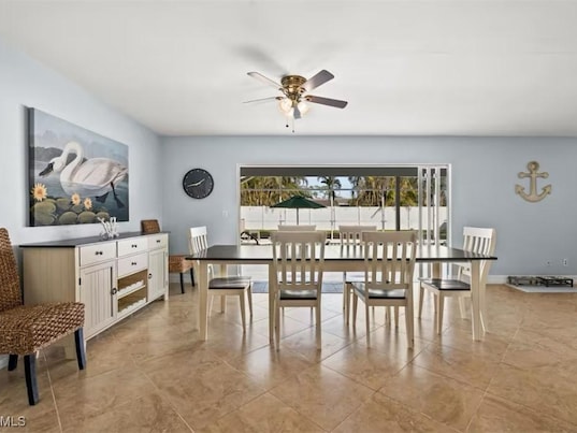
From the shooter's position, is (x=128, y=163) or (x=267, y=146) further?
(x=267, y=146)

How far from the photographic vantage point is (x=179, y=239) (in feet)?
16.8

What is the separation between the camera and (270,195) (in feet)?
21.6

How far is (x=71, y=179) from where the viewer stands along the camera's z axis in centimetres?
302

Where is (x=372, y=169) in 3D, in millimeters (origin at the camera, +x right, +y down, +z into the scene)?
(1414, -793, 5180)

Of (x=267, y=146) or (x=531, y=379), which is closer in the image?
(x=531, y=379)

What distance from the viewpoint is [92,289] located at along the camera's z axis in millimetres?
2591

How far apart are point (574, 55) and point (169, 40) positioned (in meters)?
3.06

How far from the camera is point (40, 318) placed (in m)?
1.91

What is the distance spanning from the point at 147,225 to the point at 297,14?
354 cm

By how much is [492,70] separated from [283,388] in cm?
299

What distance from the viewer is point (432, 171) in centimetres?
503

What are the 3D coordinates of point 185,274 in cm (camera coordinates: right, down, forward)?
(-164, 93, 507)

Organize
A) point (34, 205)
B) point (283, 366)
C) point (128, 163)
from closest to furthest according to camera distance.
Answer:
point (283, 366) < point (34, 205) < point (128, 163)

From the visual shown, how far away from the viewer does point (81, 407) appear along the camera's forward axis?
5.89 ft

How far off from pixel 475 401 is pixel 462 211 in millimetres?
3822

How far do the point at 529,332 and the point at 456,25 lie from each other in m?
2.69

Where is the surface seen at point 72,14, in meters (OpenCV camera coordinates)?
(-1.33, -1.24, 1.97)

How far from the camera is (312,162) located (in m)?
5.06

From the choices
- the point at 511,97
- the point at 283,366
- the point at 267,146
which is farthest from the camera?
the point at 267,146

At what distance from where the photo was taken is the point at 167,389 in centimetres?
195

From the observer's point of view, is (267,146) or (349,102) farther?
(267,146)

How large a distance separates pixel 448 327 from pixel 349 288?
99 cm
